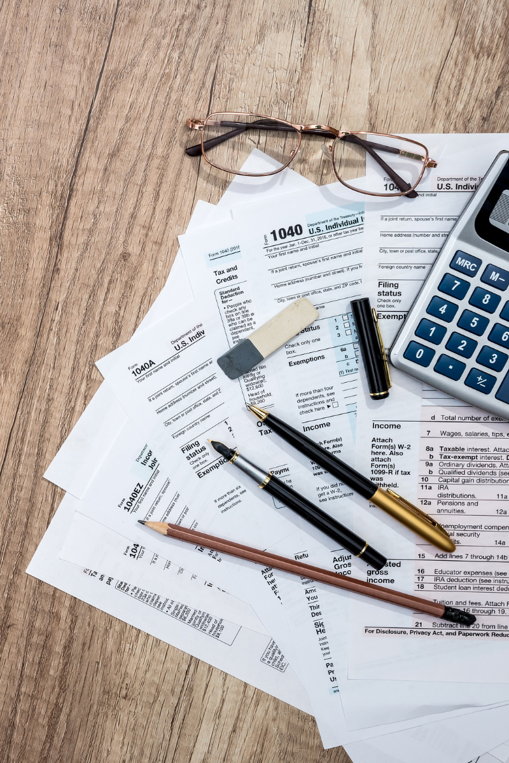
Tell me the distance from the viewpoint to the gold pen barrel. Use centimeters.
30.6 cm

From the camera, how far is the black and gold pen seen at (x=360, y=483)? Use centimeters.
30.6 cm

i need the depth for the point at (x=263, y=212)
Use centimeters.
31.1 cm

